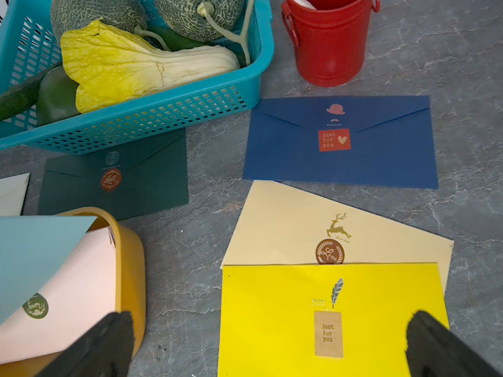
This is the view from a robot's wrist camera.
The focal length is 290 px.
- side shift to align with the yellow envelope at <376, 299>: Right: 4.2 inches
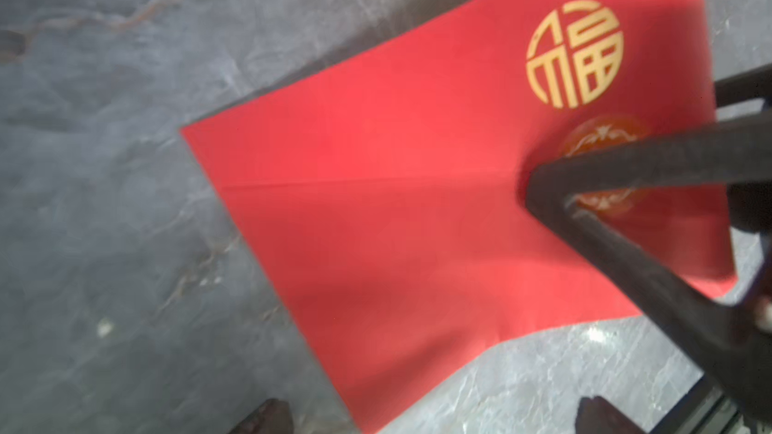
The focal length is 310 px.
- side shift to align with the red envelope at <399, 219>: Left: 0.5 inches
